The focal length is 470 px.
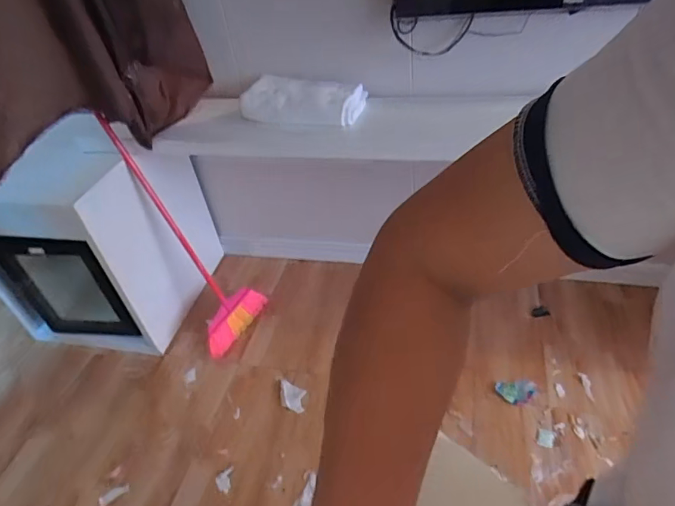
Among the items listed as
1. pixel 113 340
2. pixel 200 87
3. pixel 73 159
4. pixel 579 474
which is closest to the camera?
pixel 579 474

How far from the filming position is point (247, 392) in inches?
63.42

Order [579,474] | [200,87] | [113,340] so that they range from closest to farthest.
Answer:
1. [579,474]
2. [200,87]
3. [113,340]

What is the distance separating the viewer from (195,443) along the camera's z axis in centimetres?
148.9

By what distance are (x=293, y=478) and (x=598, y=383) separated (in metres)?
0.99

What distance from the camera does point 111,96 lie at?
1.33m

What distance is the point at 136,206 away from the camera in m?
1.50

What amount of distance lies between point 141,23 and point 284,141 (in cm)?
53.7

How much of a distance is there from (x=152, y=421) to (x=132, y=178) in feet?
2.69

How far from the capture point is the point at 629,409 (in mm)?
1412

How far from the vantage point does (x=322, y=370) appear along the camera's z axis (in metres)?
1.58

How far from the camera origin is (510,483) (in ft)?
4.19

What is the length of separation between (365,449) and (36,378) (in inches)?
69.02

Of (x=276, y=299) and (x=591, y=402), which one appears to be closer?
(x=591, y=402)

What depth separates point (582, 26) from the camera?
1296 mm

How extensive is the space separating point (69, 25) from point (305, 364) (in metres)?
1.20

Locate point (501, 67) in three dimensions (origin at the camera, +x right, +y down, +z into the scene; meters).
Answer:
(0.486, -0.551, 1.388)

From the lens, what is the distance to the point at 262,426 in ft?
4.93

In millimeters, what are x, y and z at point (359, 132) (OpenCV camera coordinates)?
(68, -367, 1423)

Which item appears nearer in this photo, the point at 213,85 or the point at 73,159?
the point at 73,159

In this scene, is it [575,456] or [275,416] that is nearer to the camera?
[575,456]

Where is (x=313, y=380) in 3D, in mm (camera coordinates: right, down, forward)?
(-79, 428, 1567)

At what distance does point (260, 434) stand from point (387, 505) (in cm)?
130.9
